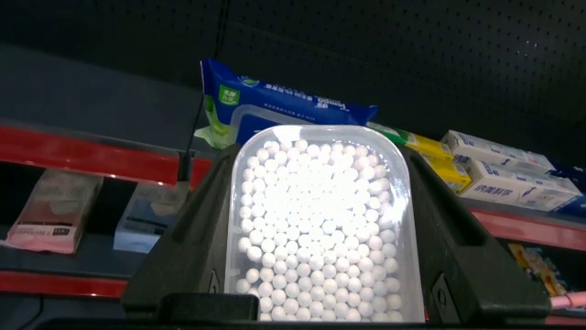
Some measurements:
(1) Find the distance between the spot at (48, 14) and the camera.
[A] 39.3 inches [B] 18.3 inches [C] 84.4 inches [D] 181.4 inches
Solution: B
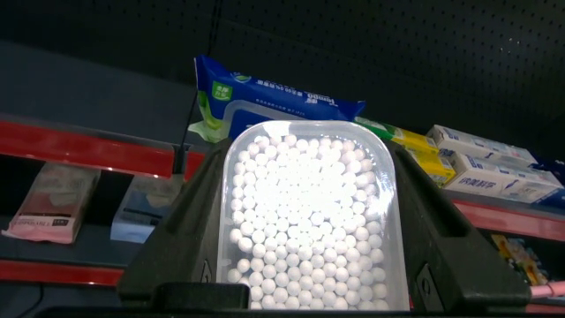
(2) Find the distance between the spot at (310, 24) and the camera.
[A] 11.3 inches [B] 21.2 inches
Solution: B
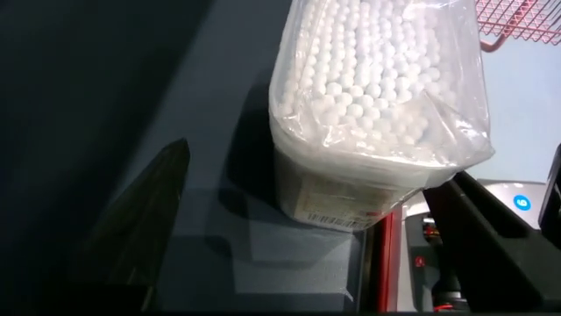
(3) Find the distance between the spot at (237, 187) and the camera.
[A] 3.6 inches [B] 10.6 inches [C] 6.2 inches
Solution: C
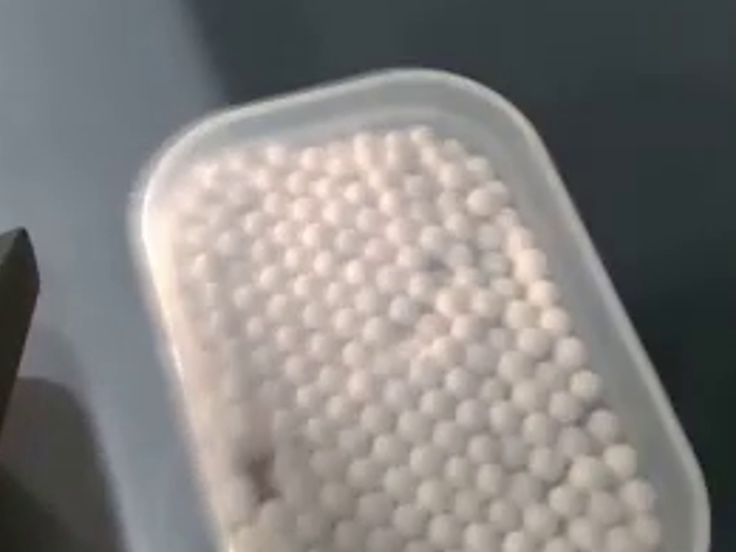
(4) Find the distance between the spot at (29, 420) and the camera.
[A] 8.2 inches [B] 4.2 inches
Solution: A
